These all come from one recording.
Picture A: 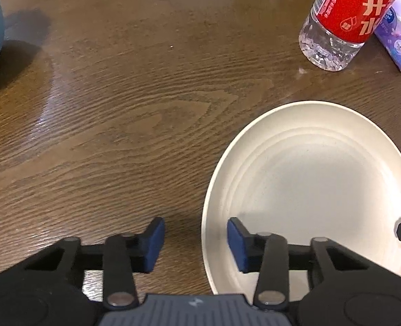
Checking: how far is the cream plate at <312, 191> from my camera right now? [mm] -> 189 millimeters
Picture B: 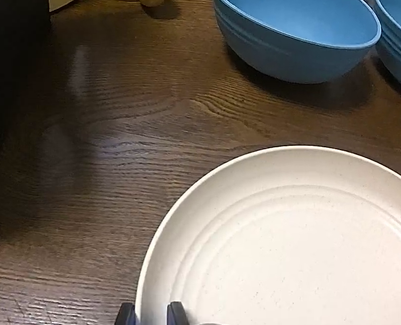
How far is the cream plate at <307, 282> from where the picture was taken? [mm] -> 185 millimeters
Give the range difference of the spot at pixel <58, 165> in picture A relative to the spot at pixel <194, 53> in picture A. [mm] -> -42 millimeters
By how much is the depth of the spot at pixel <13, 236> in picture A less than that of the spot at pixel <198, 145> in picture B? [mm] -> 97 millimeters
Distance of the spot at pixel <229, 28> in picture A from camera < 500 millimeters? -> yes
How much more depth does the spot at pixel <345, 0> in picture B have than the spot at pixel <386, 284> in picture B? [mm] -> 125 millimeters
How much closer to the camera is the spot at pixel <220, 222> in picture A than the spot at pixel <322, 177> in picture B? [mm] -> 46 millimeters
